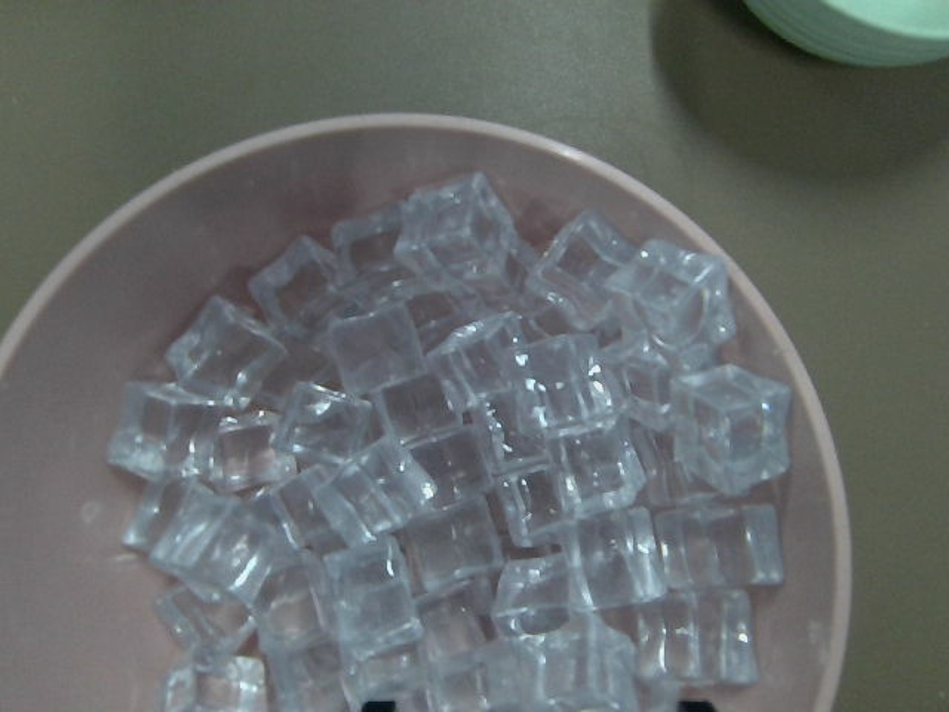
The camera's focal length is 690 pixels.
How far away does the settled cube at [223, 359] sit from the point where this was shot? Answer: 7.8 inches
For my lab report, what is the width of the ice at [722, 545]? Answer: 1.2 inches
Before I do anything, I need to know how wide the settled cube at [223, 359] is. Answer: 1.0 inches
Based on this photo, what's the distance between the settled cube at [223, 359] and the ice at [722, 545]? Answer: 5.8 inches
